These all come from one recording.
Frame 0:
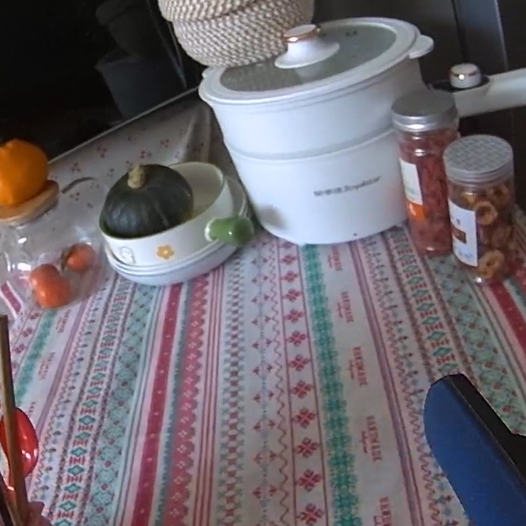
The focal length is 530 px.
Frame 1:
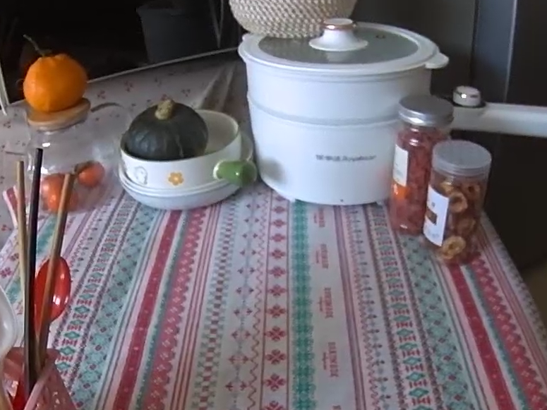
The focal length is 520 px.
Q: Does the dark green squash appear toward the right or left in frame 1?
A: left
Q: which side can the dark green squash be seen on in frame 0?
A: left
